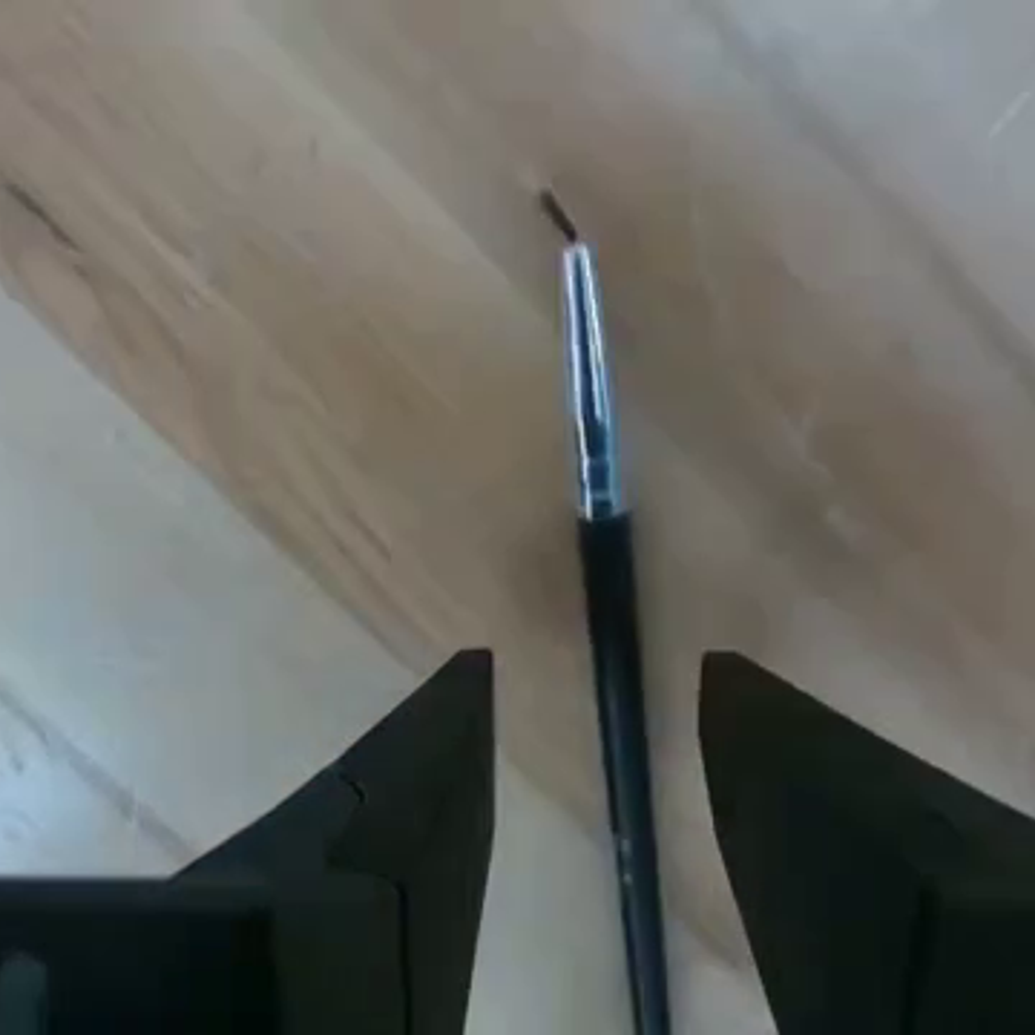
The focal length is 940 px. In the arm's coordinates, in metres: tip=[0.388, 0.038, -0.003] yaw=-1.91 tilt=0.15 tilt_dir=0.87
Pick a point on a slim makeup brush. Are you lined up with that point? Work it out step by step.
Slim makeup brush: at (596, 490)
Spot straight below the gripper: (600, 668)
Error right in the image ≈ -0.001 m
Error up in the image ≈ 0.022 m
Image right, in the arm's axes = (cos(yaw), sin(yaw)) = (cos(-1.91), sin(-1.91)) = (-0.333, -0.943)
Image up, in the arm's axes = (-sin(yaw), cos(yaw)) = (0.943, -0.333)
Move = error right × image right + error up × image up = -0.001 × (-0.333, -0.943) + 0.022 × (0.943, -0.333) = (0.021, -0.006) m
Target = tip + move = (0.388, 0.038) + (0.021, -0.006) = (0.409, 0.032) m
Distance to move = √(0.021² + (-0.006)²) = 0.022 m
Lined up (within 0.02 m)? 0.022 ≥ 0.02, so no
